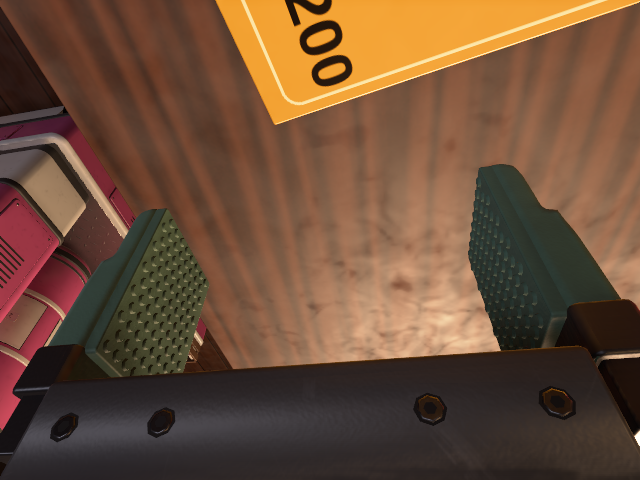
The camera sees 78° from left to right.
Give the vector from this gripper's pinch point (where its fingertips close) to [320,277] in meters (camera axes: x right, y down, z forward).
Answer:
(-0.001, 0.037, 0.228)

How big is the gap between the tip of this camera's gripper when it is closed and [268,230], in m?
0.195

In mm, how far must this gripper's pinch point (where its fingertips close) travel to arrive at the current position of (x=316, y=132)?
146

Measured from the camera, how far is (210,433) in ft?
0.202

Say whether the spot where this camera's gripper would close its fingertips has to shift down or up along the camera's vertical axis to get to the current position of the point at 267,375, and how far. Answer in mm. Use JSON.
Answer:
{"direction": "down", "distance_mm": 25}

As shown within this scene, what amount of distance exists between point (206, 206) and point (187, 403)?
254mm

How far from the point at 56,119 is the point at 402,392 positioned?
1.113 m

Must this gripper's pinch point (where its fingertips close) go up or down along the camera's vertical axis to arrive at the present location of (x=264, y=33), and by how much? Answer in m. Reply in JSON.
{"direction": "up", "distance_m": 0.112}

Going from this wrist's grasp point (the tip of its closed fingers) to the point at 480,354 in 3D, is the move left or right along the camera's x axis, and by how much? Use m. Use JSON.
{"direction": "right", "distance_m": 0.024}

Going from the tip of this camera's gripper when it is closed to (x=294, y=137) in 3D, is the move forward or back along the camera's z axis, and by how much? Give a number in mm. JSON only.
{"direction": "forward", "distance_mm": 132}

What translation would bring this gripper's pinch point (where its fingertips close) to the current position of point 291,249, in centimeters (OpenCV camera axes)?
(-2.6, 1.0, 20.4)

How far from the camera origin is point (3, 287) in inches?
27.84

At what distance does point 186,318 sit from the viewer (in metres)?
0.129

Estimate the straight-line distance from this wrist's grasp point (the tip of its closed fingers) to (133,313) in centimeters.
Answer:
6.2

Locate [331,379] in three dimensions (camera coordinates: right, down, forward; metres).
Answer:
(0.002, 0.023, 0.065)

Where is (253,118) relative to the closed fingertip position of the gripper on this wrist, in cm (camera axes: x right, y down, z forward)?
(-4.5, -7.7, 12.3)

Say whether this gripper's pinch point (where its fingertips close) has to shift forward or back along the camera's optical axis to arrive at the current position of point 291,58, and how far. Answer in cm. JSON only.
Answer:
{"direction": "forward", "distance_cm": 9.4}

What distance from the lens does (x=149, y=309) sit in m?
0.108

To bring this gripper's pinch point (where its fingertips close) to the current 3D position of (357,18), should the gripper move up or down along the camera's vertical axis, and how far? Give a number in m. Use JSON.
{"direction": "up", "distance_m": 0.117}

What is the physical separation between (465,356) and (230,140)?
0.772ft
